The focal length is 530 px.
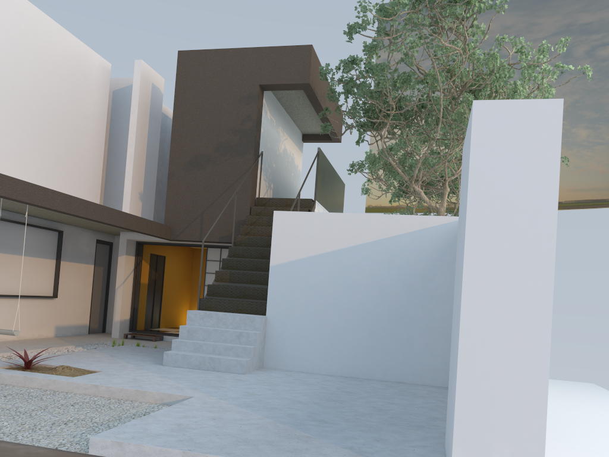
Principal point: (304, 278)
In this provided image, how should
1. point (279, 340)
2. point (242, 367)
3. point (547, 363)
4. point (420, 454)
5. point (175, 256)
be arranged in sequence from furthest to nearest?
point (175, 256) → point (279, 340) → point (242, 367) → point (420, 454) → point (547, 363)

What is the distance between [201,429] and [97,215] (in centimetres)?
518

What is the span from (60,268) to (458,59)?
8.10 m

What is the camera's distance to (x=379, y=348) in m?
7.08

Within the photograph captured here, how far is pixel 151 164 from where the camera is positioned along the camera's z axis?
11559mm

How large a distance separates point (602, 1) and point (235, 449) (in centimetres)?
2103

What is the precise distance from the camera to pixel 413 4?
22.4ft

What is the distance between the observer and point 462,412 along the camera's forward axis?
2.98m

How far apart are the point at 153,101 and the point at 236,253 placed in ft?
15.8

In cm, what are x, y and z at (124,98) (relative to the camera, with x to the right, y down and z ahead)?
(-409, -408, 1193)

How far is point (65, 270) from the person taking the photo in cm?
1027

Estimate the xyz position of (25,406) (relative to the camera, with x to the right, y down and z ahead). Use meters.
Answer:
(-2.49, 1.14, 4.70)

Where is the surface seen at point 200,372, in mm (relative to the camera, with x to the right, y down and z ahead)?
(-1320, 1189, 6641)

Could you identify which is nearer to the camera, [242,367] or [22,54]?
[242,367]

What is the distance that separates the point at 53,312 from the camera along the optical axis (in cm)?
1000

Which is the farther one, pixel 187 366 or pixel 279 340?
pixel 279 340

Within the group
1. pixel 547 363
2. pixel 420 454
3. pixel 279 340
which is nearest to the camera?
pixel 547 363

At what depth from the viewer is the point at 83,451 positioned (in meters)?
3.55

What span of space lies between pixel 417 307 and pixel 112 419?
4.12m

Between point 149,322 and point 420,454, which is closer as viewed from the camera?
point 420,454

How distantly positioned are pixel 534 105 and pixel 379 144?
19.4 m

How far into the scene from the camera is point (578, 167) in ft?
59.6

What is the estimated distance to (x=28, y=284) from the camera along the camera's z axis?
932 cm
